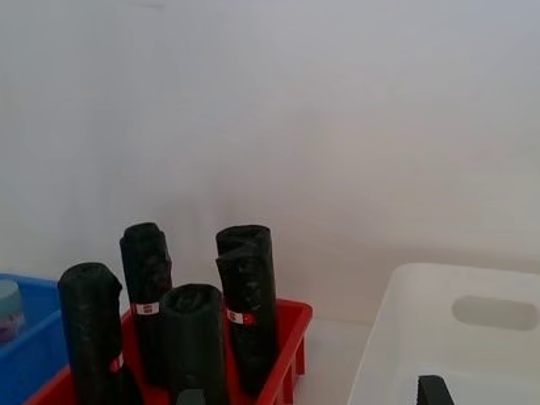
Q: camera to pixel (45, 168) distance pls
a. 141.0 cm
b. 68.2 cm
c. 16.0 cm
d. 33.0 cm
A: b.
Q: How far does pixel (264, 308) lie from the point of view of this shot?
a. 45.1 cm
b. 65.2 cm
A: a.
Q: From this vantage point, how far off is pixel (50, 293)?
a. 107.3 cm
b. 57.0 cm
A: b.
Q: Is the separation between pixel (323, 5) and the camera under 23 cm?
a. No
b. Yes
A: a.
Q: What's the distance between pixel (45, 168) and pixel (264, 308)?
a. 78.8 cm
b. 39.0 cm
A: b.
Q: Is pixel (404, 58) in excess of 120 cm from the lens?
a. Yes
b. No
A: b.
